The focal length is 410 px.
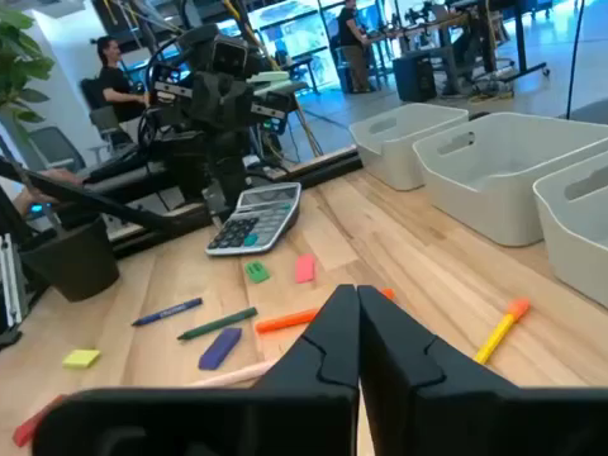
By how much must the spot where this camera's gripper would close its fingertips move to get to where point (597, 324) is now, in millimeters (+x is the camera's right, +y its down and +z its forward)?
(196, 51, 174)

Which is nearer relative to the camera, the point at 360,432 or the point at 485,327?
the point at 360,432

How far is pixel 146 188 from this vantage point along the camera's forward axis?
1.082 metres

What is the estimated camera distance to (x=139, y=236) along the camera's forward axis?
2.477 feet

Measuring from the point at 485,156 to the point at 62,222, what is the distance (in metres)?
0.665

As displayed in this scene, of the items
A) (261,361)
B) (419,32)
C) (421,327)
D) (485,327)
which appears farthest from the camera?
(419,32)

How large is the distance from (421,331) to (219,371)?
33.0 cm

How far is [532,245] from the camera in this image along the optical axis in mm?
389

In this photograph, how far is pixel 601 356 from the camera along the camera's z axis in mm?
260

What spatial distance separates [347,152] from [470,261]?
1.531ft

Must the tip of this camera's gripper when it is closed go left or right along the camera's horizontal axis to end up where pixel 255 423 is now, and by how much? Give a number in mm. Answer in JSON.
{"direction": "left", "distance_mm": 20}

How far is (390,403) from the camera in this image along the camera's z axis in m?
0.073

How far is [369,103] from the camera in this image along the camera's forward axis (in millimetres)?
4506

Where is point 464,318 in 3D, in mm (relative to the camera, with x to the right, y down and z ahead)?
(133, 75, 332)

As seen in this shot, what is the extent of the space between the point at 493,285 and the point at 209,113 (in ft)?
1.286

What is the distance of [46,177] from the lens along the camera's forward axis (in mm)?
666

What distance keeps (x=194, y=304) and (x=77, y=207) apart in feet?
1.131

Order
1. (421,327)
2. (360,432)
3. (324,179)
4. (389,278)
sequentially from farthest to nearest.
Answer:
(324,179), (389,278), (360,432), (421,327)

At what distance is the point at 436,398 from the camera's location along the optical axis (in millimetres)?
55

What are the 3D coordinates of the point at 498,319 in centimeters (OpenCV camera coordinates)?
(15.5, 7.3, 31.8)

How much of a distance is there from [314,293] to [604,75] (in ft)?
13.160

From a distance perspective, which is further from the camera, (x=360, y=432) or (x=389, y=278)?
(x=389, y=278)

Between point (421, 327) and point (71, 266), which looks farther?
point (71, 266)

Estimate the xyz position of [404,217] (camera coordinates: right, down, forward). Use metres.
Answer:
(0.132, -0.014, 0.530)

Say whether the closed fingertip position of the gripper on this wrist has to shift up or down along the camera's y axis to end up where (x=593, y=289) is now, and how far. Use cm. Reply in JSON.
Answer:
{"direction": "down", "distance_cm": 2.7}

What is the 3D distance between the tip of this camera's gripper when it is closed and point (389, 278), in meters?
0.320

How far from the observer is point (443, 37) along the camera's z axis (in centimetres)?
426.6
